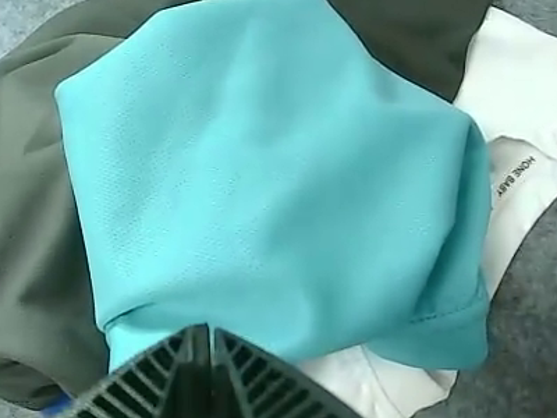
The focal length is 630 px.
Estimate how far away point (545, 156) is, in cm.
29.7
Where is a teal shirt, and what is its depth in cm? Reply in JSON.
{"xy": [276, 191], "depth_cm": 21.0}
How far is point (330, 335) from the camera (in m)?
0.203
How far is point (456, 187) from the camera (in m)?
0.221
